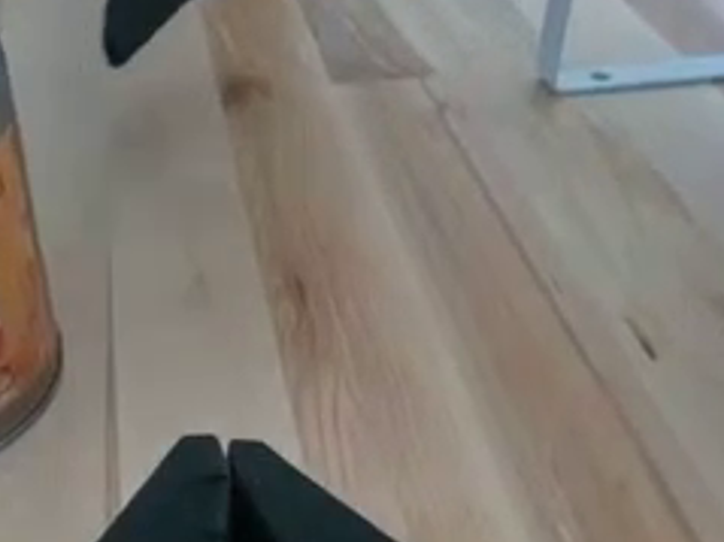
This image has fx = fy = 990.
In this image, the depth of the surface at x=228, y=328 is roughly 26.9 cm.
Between the surface at x=225, y=264 and the surface at x=537, y=13, the one more in the foreground is the surface at x=225, y=264.
From the lens, the surface at x=504, y=352 is about 26.8 cm away.
The depth of the surface at x=240, y=277 is 28.8 cm.
The depth of the surface at x=313, y=319 is 27.5 cm.
Taking depth into account, the surface at x=225, y=264 and the surface at x=240, y=277 are 0.7 cm apart.
